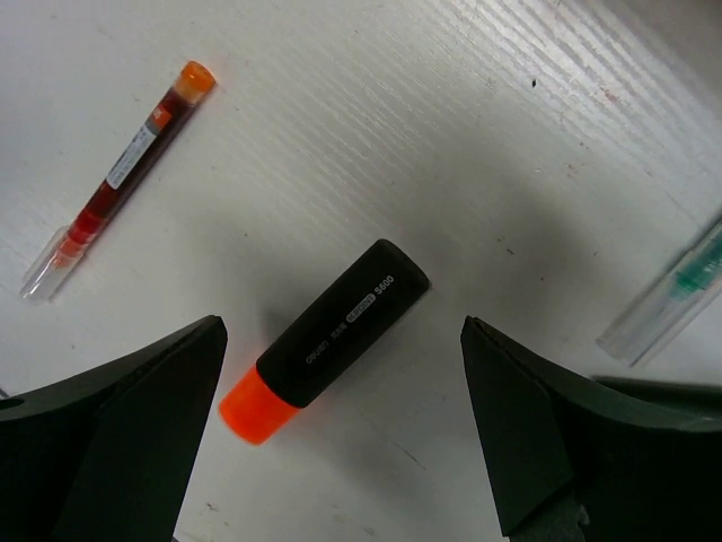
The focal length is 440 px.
**The gripper tips — how far from the thin red pen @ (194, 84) (meters)?**
That's about 0.10 metres.

